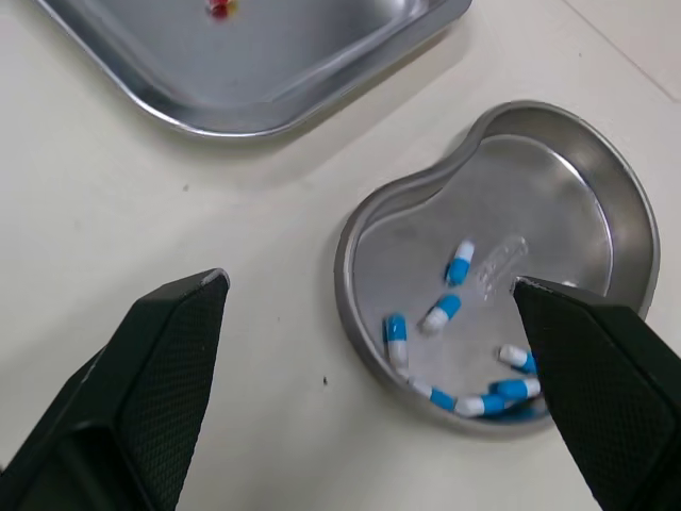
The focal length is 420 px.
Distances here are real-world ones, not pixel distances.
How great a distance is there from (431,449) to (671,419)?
113 mm

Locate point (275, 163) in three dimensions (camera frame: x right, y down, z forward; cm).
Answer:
(-2.9, -4.3, 18.3)

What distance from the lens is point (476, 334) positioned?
18.0 centimetres

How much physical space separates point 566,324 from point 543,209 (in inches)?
6.06

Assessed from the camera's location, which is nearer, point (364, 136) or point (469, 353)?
point (469, 353)

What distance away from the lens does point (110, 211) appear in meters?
0.16

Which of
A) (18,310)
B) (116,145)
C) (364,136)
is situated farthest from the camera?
(364,136)

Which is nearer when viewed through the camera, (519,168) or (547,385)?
(547,385)

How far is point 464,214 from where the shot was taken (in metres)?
0.20

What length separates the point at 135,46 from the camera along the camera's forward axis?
18.3 centimetres

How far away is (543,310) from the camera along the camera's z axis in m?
0.09

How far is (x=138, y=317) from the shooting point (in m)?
0.07

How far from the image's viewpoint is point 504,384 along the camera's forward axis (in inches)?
6.65

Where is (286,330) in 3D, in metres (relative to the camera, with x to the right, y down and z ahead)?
(-0.021, 0.027, 0.160)

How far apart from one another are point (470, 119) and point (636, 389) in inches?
7.40

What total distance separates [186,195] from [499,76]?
0.617 ft

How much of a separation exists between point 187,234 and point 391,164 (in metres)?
0.10

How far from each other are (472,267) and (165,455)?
157 millimetres

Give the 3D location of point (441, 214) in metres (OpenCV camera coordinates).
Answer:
(0.048, -0.022, 0.196)

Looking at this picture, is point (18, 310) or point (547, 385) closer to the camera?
point (547, 385)

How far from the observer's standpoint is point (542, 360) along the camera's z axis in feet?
0.29

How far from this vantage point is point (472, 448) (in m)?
0.16

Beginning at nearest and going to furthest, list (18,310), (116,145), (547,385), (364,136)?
(547,385) < (18,310) < (116,145) < (364,136)
